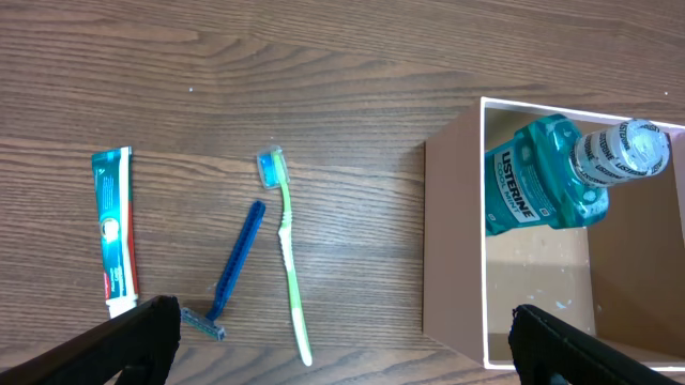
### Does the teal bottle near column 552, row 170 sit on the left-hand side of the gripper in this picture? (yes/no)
no

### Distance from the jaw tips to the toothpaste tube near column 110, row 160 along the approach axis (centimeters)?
Close to 19.7 cm.

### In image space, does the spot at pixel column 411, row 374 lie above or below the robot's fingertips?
The spot at pixel column 411, row 374 appears below the robot's fingertips in the photo.

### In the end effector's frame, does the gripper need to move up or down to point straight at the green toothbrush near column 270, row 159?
Go down.

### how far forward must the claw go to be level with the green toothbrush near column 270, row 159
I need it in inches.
8.7 in or so.

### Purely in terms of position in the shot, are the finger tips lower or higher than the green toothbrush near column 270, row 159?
In the shot, the finger tips appear lower than the green toothbrush near column 270, row 159.

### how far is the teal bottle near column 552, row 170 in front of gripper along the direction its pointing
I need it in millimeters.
Still 128 mm.

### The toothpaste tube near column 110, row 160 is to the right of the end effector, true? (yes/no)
no

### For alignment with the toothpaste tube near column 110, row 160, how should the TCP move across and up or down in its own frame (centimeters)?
Go 19.3 cm left and 2.9 cm down.

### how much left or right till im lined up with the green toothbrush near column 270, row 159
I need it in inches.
2.6 in left.

